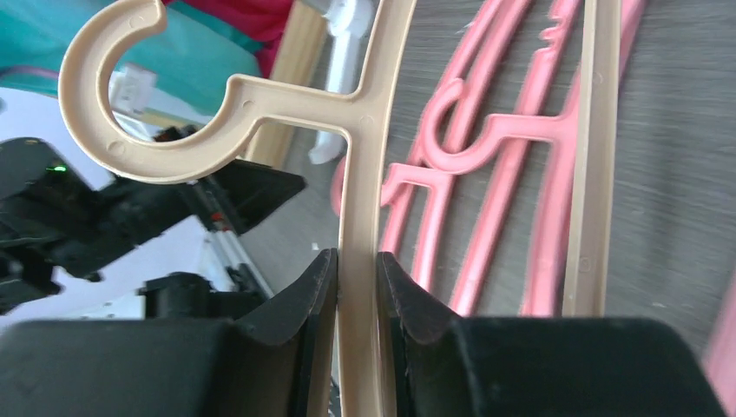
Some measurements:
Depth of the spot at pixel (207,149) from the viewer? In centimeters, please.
Around 14.3cm.

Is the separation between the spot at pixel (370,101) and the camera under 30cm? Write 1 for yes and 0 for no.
1

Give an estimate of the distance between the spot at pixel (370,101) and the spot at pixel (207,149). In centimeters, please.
Around 6.6cm.

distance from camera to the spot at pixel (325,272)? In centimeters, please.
Around 11.4cm.

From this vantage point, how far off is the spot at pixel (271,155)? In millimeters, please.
Around 555mm.

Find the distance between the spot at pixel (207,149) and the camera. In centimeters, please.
Around 14.3cm.

